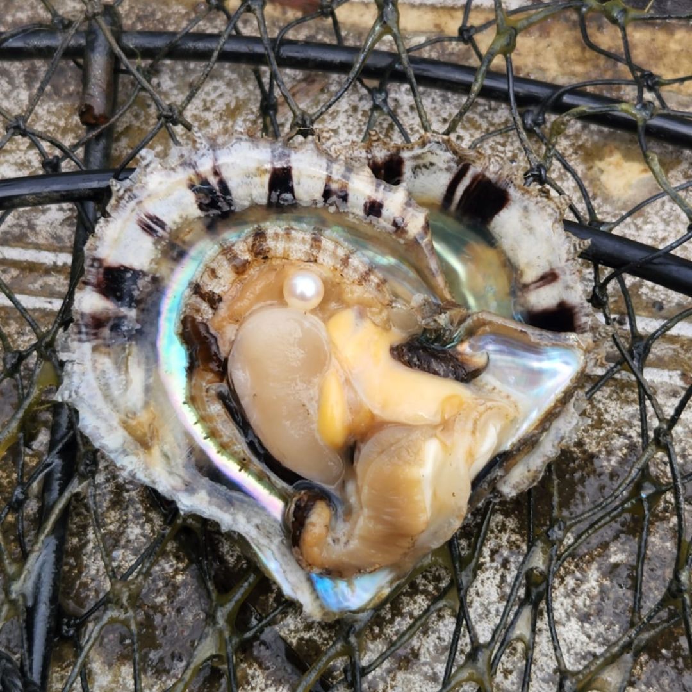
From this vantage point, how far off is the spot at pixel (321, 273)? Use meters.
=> 0.172 meters.
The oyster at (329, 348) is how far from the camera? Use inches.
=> 6.8 inches.
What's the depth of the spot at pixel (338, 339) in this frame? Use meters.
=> 0.172 meters.
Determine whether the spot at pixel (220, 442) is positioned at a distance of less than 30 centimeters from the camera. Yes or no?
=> Yes.
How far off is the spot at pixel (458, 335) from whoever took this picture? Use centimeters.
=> 17.2 centimeters.
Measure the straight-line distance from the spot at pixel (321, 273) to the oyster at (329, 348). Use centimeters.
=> 1.3 centimeters.
